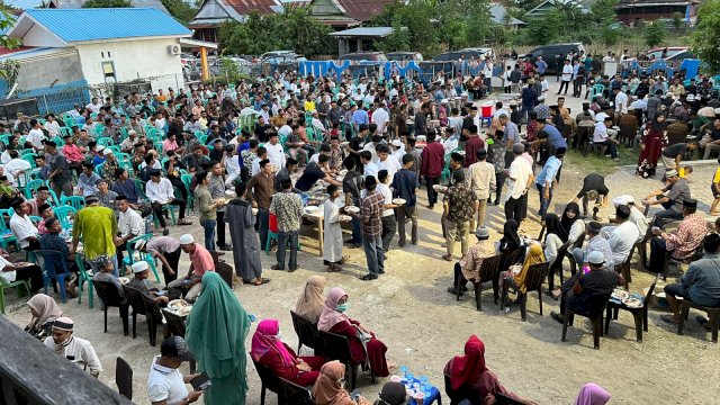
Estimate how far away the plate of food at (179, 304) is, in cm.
702.0
